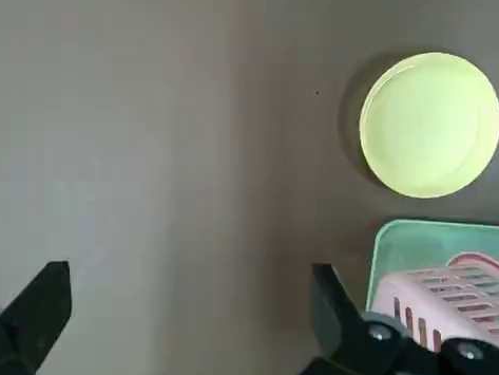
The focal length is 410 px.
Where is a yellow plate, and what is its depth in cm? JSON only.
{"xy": [429, 126], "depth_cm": 53.2}
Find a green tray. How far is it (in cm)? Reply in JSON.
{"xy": [408, 244], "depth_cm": 54.8}
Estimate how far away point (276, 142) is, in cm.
52.9
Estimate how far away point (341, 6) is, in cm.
51.4
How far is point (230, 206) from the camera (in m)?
0.535
